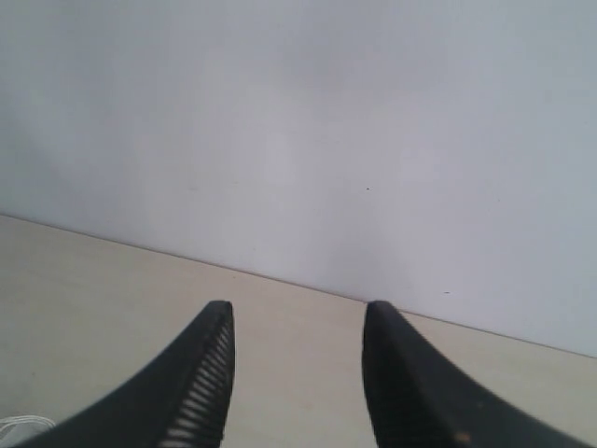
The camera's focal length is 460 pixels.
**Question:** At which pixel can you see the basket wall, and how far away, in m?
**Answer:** The camera can't see the basket wall from here.

**Question:** pale wall visible?
**Answer:** yes

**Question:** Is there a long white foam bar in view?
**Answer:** no

